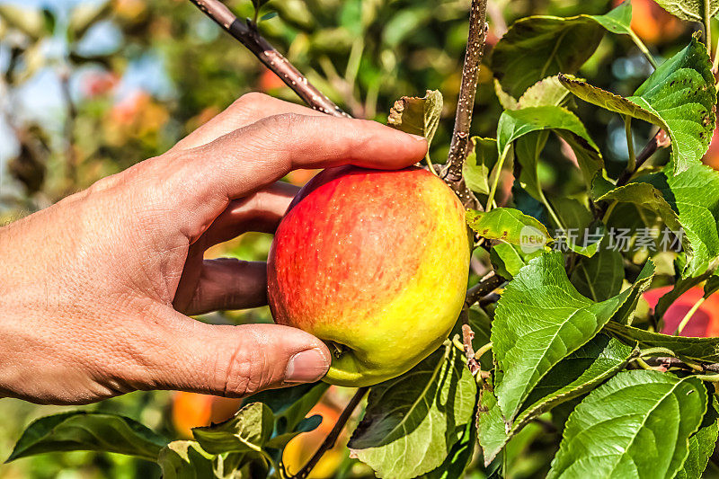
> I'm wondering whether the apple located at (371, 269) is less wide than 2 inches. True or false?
False
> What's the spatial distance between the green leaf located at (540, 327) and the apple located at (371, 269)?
2.6 inches
